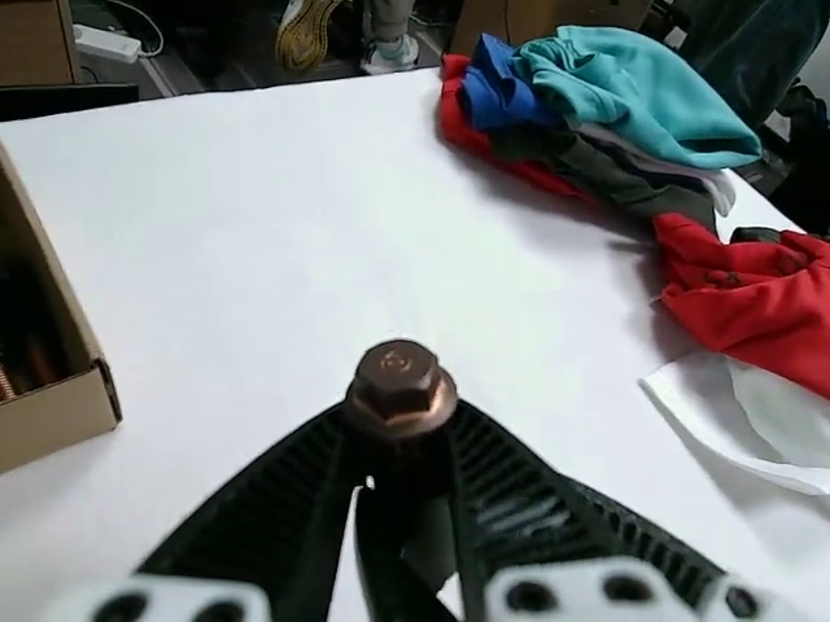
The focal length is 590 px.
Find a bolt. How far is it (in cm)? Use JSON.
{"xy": [398, 379], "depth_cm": 11.0}
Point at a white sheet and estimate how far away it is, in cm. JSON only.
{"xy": [759, 436], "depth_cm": 32.8}
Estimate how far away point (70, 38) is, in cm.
90.6
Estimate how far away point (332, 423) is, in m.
0.12
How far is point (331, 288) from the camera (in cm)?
30.4
